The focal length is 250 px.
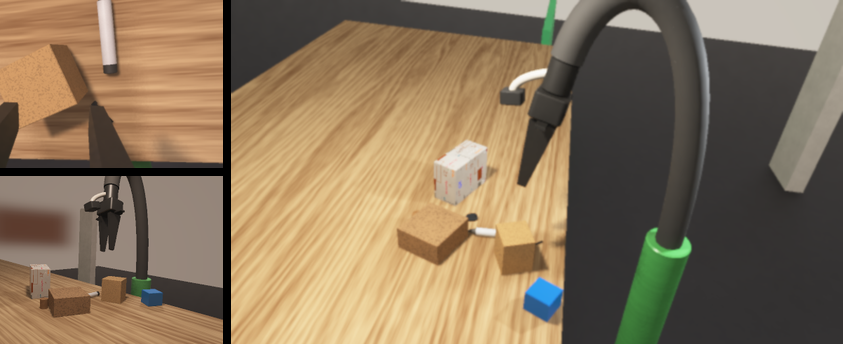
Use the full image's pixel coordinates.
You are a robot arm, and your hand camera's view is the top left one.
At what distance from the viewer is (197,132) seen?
28.6cm

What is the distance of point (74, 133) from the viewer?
0.960 feet

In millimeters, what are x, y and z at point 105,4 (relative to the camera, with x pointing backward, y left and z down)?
(-256, 6, -82)

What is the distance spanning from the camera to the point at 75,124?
29.1 cm

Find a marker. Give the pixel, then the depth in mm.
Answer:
[107,31], 260 mm

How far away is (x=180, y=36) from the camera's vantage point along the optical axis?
27.3cm

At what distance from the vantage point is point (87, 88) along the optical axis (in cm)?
28.5

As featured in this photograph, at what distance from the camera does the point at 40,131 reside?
0.294 meters

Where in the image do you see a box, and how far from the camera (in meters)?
(41,83), 0.214 meters

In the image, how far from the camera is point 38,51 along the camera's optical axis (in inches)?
8.27

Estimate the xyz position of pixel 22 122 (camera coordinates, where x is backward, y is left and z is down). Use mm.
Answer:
(-220, 81, 36)

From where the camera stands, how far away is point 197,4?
10.54 inches
